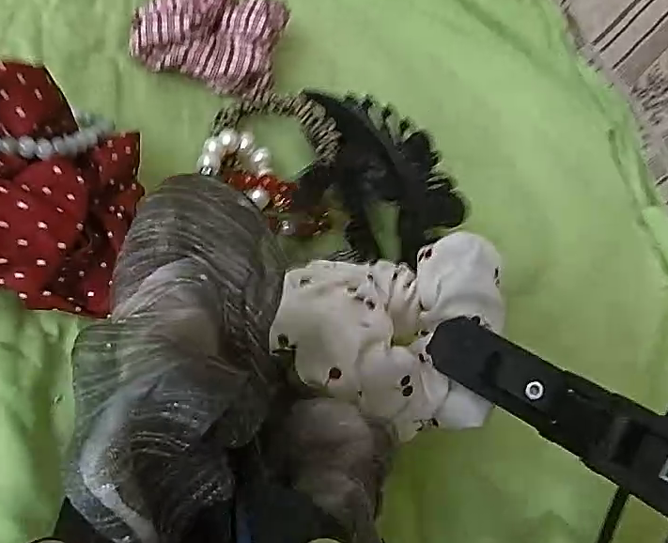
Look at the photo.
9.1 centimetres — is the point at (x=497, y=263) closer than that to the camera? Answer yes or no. No.
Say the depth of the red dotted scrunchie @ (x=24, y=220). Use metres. 0.147
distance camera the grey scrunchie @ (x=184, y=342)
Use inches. 3.6
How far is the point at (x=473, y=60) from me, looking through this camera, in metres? 0.438
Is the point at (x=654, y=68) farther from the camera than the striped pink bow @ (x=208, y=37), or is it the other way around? point at (x=654, y=68)
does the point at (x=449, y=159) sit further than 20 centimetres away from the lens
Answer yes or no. Yes.
